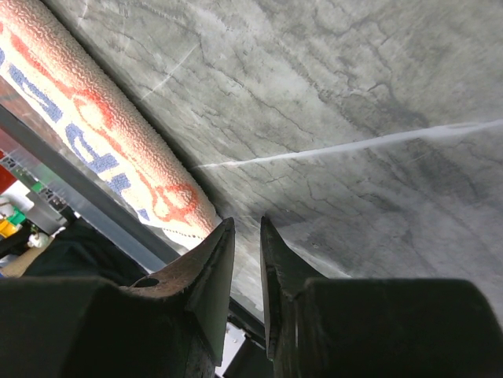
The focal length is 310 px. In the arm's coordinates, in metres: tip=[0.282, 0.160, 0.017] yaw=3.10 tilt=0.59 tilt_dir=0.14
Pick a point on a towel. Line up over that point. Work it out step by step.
Towel: at (44, 63)
Where the gripper would land: (254, 216)
Offset right in the image ~ -0.102 m
Offset up in the image ~ 0.054 m
Image right, in the arm's axes = (cos(yaw), sin(yaw)) = (cos(3.10), sin(3.10)) = (-0.999, 0.042)
Image up, in the arm's axes = (-sin(yaw), cos(yaw)) = (-0.042, -0.999)
Move = offset right * image right + offset up * image up = -0.102 * (-0.999, 0.042) + 0.054 * (-0.042, -0.999) = (0.100, -0.058) m
Goal = tip + move = (0.282, 0.160) + (0.100, -0.058) = (0.382, 0.102) m
Length of the move = sqrt(0.100**2 + (-0.058)**2) = 0.116 m
Lined up before the move (within 0.02 m)? 0.116 >= 0.02, so no
